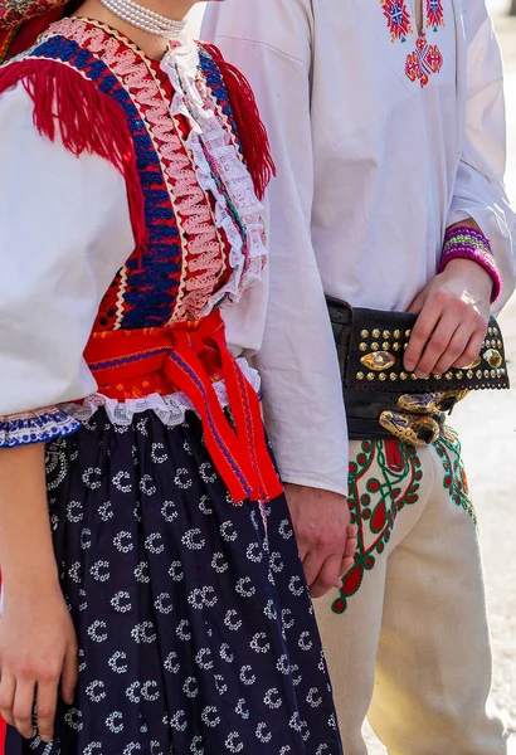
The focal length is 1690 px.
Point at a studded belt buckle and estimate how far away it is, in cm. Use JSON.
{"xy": [412, 427], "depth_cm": 187.2}
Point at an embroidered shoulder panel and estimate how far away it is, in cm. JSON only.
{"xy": [164, 183], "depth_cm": 155.6}
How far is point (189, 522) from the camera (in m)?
1.587
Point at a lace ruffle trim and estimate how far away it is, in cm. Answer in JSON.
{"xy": [227, 166], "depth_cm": 162.9}
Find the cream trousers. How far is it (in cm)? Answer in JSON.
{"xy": [412, 608], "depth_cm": 196.7}
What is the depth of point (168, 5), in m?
1.583
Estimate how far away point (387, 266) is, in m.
1.849
